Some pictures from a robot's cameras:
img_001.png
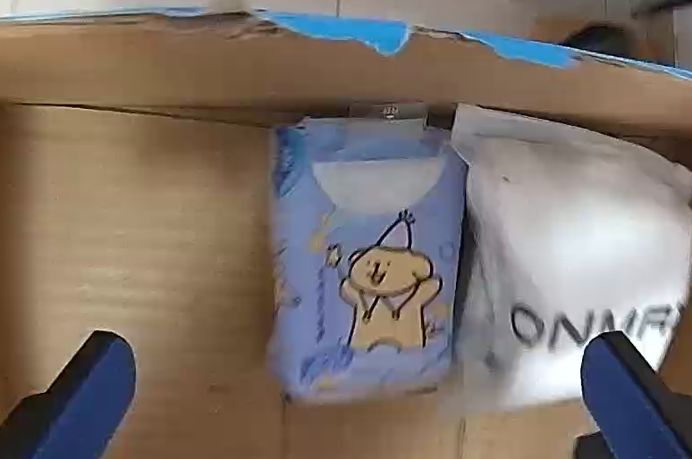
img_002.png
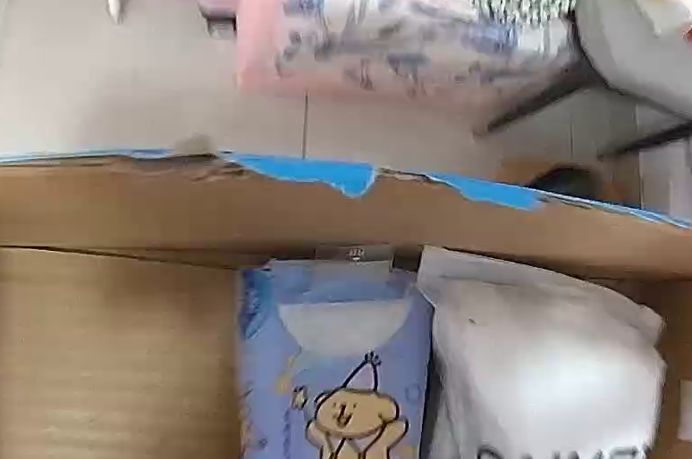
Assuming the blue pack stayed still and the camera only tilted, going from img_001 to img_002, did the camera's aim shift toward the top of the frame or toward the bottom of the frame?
toward the top of the frame
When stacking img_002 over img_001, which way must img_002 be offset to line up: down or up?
up
